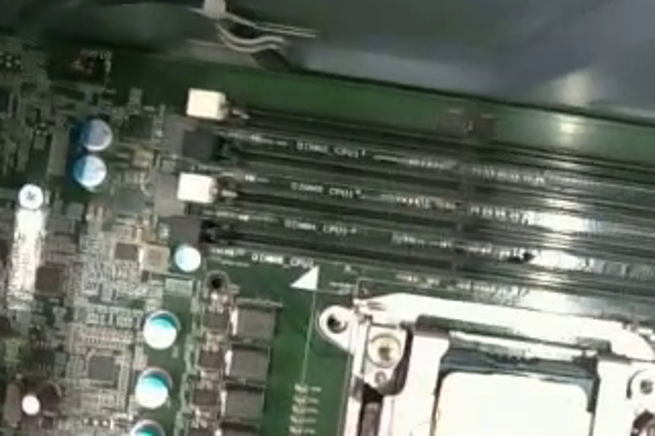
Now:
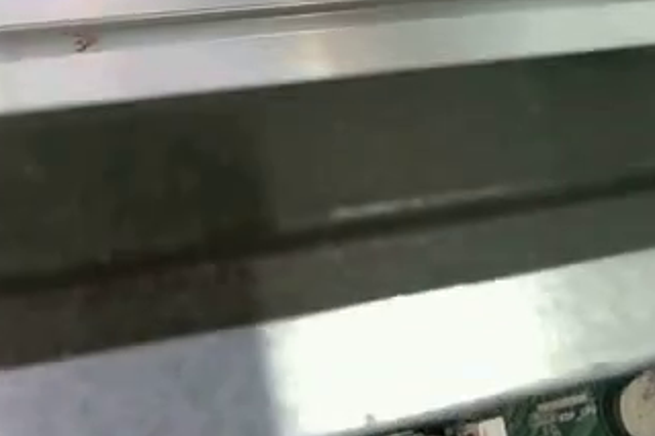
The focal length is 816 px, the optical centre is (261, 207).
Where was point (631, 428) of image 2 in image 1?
out of view
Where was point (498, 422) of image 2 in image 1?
out of view
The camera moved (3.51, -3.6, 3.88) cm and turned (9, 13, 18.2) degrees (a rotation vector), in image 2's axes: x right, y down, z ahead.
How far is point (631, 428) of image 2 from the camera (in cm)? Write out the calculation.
Match in image 1: out of view, so can't triangulate
Estimated depth ≈ 20.4 cm
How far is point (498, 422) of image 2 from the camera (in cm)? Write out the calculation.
Match in image 1: out of view, so can't triangulate
Estimated depth ≈ 18.2 cm
